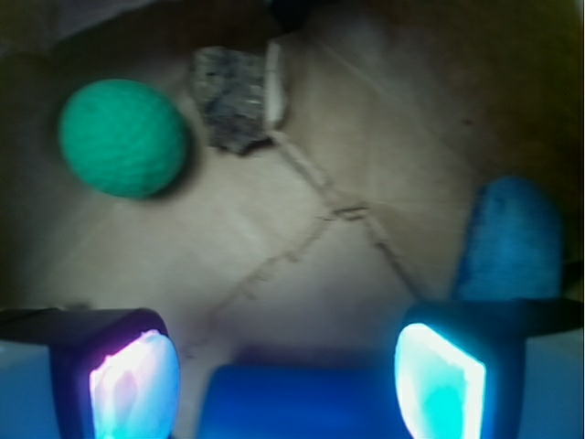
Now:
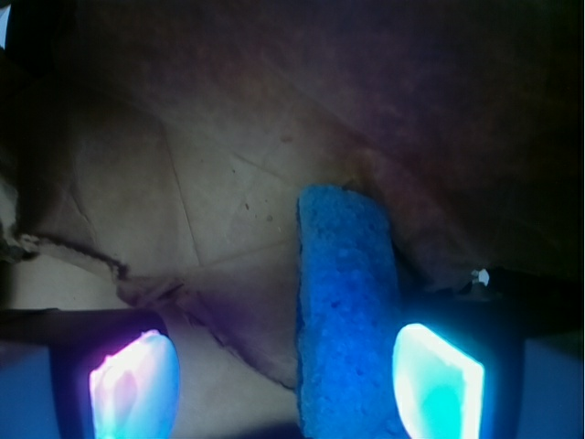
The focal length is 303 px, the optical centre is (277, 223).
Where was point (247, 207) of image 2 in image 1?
[424, 166]
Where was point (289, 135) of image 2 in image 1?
[472, 120]
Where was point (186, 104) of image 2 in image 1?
[399, 79]
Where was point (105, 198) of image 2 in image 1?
[325, 128]
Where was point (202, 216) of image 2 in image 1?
[390, 163]
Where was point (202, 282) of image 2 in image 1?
[380, 211]
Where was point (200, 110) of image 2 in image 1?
[408, 86]
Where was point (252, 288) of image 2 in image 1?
[417, 228]
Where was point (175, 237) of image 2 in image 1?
[368, 172]
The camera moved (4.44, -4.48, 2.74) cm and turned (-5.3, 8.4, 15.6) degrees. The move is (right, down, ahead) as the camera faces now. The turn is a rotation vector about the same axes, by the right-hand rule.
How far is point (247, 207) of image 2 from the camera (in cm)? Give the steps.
In image 1: (424, 166)
Lens distortion: small
With the camera's turn undone = (424, 166) rotated by (5.3, -8.4, -15.6) degrees = (353, 110)
Parallax in x = 353 - 247 = 106 px
Pixels from centre = 353 - 277 = 76 px
Depth = (focal length * move right - pixels from centre * move ahead) / parallax = (303 * 4.44 - 76 * 2.74) / 106 = (1345.32 - 208.24) / 106 = 1137.08 / 106 = 10.7 cm
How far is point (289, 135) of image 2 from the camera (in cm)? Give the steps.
In image 1: (472, 120)
Lens distortion: too large to triangulate
Depth by eye ~ 10.1 cm
